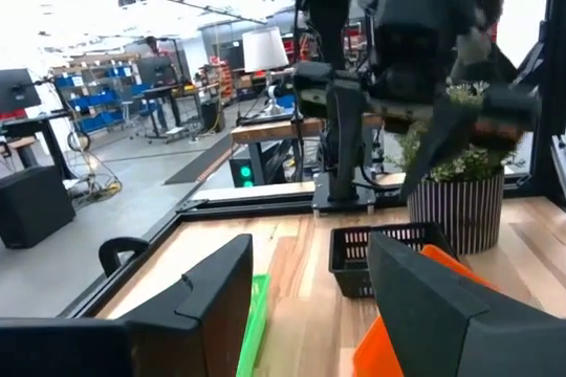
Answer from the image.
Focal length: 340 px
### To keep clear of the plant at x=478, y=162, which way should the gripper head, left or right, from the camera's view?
Left.

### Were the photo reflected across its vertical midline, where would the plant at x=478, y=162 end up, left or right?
Left.

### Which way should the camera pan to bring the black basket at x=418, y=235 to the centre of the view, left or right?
Right.

